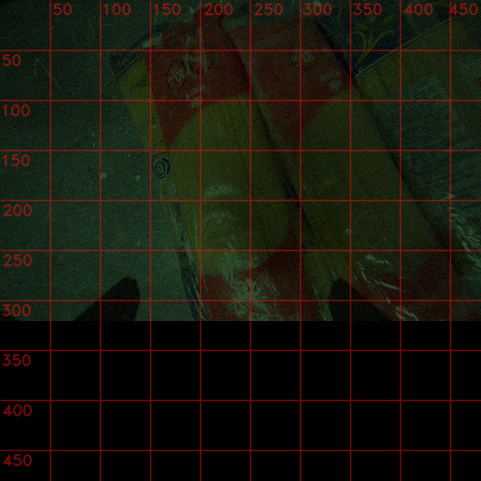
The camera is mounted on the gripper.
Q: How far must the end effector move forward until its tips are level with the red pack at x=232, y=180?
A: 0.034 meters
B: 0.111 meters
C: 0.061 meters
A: C
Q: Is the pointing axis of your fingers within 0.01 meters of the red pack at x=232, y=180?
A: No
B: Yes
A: A
